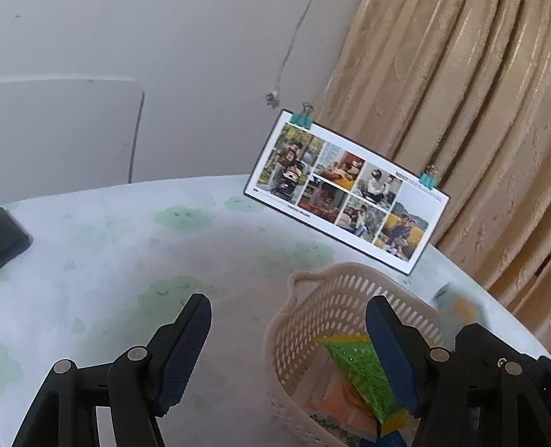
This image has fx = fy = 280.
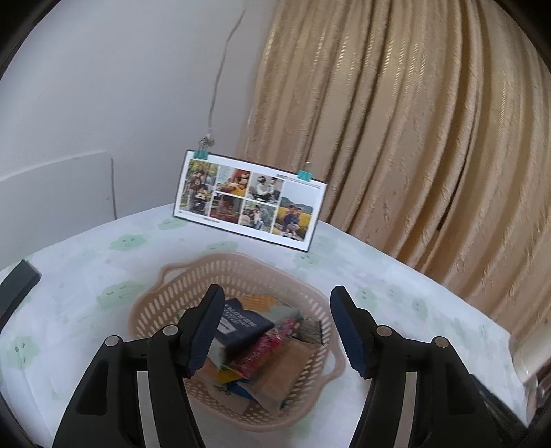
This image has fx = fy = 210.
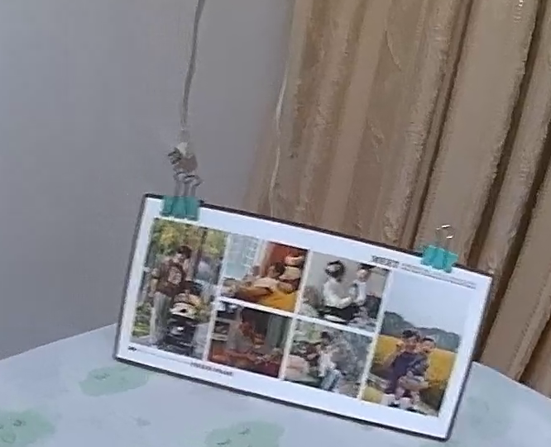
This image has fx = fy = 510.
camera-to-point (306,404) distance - 38.7 centimeters.
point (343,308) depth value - 39.1 centimeters.
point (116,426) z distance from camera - 32.7 centimeters.
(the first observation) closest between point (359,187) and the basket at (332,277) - The basket at (332,277).
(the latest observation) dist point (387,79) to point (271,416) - 80.7 centimeters.
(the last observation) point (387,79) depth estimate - 100.2 centimeters.
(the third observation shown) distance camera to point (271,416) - 37.2 centimeters.
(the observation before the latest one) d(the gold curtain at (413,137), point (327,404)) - 92.0 centimeters.
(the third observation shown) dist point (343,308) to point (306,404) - 8.3 centimeters.
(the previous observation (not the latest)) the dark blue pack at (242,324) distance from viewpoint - 16.3 centimeters.
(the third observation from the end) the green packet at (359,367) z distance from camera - 15.8 centimeters.
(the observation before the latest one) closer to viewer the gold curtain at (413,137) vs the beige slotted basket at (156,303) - The beige slotted basket.
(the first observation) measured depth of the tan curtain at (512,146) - 56.4 centimeters.
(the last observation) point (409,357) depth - 38.0 centimeters.
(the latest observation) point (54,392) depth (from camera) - 35.0 centimeters.
